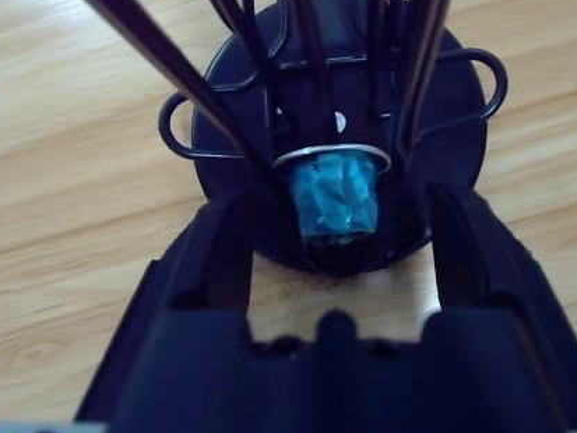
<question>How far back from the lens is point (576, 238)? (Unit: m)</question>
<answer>about 0.140 meters</answer>
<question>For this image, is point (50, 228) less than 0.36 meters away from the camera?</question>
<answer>yes</answer>
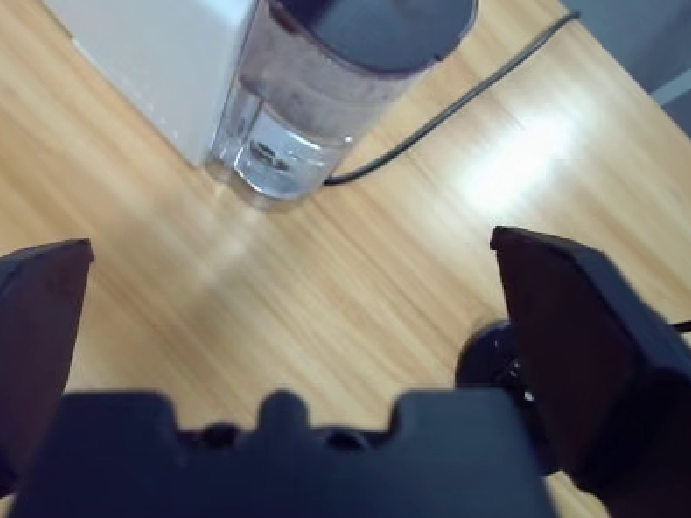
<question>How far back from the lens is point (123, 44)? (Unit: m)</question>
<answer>about 0.303 meters</answer>
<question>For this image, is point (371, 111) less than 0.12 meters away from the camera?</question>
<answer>no</answer>
